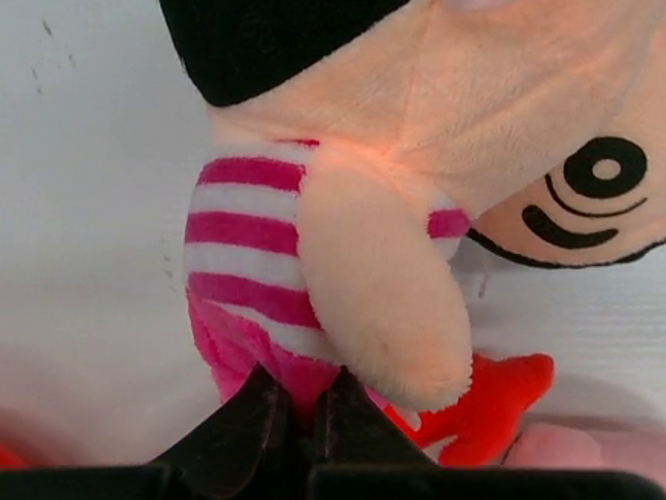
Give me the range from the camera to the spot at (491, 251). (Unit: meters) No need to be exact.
0.25 meters
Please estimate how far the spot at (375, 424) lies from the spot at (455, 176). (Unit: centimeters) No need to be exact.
5 centimeters
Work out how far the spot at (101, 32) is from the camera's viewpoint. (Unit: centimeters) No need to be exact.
29 centimeters
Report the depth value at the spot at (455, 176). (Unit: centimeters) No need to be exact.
11 centimeters
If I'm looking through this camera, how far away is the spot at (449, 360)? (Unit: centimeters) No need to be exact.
9 centimeters
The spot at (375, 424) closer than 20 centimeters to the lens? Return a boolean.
True
